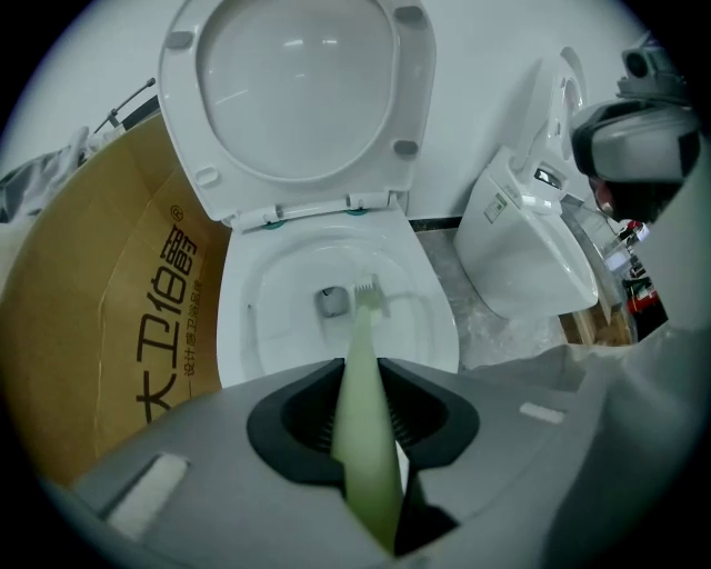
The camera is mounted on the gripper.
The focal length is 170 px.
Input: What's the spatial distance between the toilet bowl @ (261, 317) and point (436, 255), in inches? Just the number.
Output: 30.8
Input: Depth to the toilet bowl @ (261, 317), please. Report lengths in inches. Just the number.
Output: 11.0
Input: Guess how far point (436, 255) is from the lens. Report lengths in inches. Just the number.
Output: 31.0
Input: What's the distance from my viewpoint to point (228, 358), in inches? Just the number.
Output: 7.3
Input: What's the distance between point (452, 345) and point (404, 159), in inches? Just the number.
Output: 11.4
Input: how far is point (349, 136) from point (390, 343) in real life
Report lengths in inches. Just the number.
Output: 13.4
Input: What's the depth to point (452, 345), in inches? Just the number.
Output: 8.2
